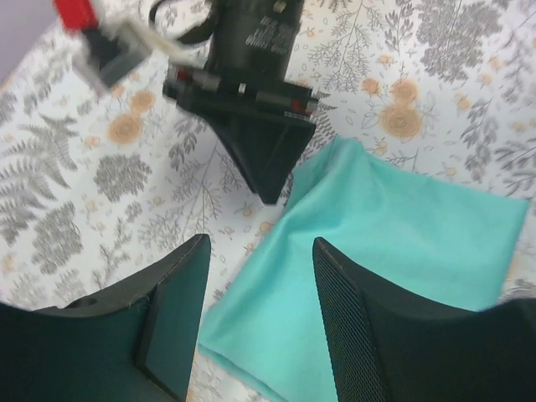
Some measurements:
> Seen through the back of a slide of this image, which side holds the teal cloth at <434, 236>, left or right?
left
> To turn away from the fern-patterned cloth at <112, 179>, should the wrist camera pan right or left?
right
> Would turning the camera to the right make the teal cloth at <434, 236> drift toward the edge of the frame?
no
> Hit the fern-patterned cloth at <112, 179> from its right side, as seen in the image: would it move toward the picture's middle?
no
